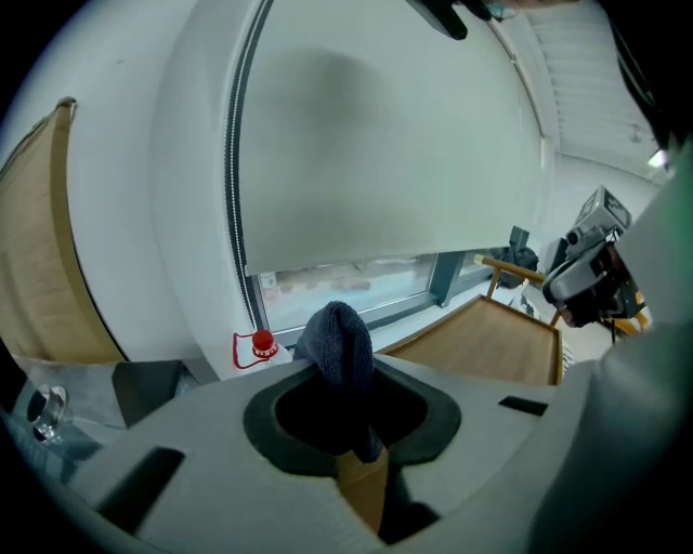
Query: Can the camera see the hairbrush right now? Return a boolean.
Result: False
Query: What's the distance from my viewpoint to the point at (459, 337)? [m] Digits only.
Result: 0.303
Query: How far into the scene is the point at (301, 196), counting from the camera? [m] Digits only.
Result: 0.299
